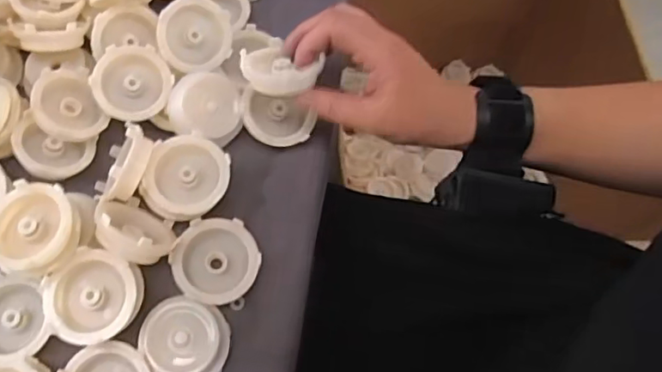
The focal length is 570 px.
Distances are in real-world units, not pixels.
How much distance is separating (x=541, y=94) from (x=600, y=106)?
34mm

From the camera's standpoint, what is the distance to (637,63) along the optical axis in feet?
3.88

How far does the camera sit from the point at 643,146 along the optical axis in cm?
37.9

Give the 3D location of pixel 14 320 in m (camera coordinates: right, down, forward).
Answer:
(-0.194, 0.082, 0.330)

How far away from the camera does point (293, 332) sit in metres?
0.36

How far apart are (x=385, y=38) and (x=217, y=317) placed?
204 mm

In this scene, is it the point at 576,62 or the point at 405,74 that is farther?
the point at 576,62

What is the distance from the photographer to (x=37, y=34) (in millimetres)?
367

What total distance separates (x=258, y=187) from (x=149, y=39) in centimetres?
14.0

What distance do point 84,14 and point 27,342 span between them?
0.24 metres

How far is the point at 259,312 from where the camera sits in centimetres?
36.2

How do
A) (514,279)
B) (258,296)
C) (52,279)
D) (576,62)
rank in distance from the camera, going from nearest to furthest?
(52,279)
(258,296)
(514,279)
(576,62)

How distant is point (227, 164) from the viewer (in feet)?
1.21

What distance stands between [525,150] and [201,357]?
0.803ft

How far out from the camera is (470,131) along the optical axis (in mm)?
378

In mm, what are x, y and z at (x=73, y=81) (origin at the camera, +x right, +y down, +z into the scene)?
(-184, -75, 382)

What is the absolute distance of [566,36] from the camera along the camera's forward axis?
113.8 cm

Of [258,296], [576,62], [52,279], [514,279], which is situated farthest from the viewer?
[576,62]

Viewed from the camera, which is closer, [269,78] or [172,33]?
[269,78]

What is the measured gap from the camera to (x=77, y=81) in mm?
384

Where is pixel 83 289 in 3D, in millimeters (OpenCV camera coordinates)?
(-152, 63, 335)

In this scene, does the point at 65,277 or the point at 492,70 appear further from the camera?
the point at 492,70
